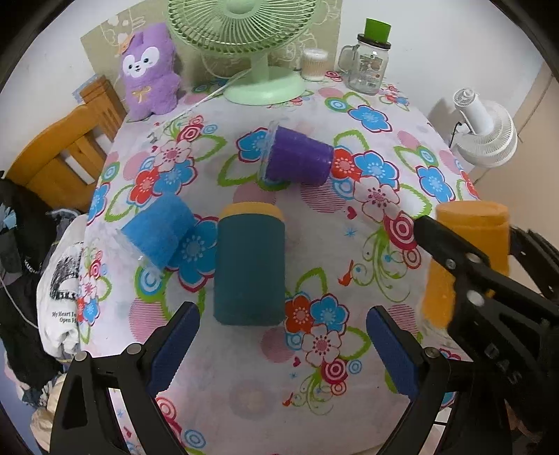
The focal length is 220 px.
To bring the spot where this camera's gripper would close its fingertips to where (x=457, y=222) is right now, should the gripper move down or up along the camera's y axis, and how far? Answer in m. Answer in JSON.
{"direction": "up", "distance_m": 0.046}

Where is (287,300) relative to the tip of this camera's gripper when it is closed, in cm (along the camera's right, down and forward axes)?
(0.7, 2.4, 8.8)

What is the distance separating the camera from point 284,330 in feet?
0.68

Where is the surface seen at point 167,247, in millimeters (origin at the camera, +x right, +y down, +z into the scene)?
(-119, 4, 202)

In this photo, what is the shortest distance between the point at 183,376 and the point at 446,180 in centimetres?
48.6

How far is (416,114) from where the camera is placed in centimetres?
35.8

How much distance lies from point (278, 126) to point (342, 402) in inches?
12.31

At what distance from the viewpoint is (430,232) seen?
3.79 inches

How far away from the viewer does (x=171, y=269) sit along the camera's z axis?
23.1 cm

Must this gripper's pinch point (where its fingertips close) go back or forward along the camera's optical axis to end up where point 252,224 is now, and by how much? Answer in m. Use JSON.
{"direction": "forward", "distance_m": 0.058}

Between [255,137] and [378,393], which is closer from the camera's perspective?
[378,393]

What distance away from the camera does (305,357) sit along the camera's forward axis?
0.644 feet

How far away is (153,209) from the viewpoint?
0.642 ft

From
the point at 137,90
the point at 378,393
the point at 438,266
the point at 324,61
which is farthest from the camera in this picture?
the point at 324,61

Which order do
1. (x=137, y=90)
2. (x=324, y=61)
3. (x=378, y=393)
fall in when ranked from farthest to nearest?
(x=324, y=61) > (x=137, y=90) > (x=378, y=393)

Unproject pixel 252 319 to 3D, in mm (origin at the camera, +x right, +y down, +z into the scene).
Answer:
(-23, 62, 166)

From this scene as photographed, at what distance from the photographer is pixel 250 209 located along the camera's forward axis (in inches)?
7.58

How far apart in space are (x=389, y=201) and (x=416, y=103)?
62.1cm

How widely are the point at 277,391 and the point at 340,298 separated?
0.394 ft

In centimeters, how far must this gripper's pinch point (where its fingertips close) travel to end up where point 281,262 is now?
6.8

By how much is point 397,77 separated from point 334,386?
772 mm

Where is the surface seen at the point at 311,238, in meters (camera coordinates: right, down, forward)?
(0.035, -0.006, 0.244)

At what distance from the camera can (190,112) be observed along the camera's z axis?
0.35 meters

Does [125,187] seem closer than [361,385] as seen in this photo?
No

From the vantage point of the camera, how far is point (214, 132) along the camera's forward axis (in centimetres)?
31.8

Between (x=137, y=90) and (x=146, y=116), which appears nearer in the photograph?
(x=137, y=90)

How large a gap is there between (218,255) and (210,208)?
0.10 meters
